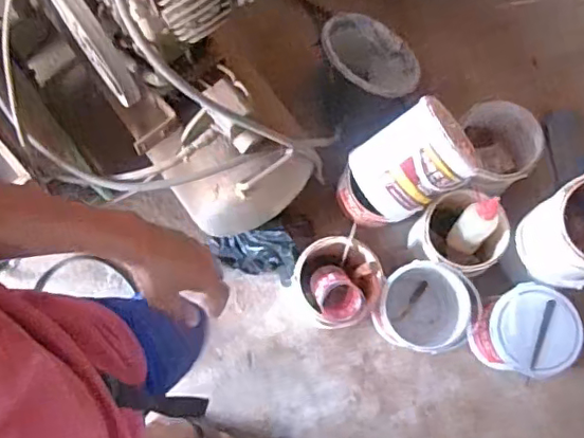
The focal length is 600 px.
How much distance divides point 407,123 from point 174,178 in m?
0.448

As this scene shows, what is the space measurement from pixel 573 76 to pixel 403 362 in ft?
2.782

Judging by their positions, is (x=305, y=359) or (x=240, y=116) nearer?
(x=240, y=116)

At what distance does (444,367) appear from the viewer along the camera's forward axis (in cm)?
138.1

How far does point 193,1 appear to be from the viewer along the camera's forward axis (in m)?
0.909

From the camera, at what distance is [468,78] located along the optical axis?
164.8 centimetres

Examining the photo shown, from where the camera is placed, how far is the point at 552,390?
1.347 m

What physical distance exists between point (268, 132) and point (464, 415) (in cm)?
77.6

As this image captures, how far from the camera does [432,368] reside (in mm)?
1383

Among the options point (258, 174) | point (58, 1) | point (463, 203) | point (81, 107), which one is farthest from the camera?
point (81, 107)

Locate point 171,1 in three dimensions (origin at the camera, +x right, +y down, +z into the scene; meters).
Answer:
(-0.180, -0.325, 0.898)

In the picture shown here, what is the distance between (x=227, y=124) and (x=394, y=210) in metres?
0.376

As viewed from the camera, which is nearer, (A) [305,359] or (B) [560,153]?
(A) [305,359]

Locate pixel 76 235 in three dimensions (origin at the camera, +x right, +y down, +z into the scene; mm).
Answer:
(-200, 15, 554)

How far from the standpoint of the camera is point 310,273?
4.291ft

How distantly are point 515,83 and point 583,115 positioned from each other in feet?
0.608

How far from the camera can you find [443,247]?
53.36 inches

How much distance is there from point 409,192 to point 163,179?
0.466 metres

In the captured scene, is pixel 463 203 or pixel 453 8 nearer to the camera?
pixel 463 203

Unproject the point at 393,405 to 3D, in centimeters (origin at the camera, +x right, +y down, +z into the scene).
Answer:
(22.7, 42.1, 137.4)

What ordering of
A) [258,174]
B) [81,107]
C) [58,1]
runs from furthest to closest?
1. [81,107]
2. [258,174]
3. [58,1]

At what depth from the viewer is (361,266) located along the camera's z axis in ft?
4.170

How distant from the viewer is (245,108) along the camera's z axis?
1073 millimetres
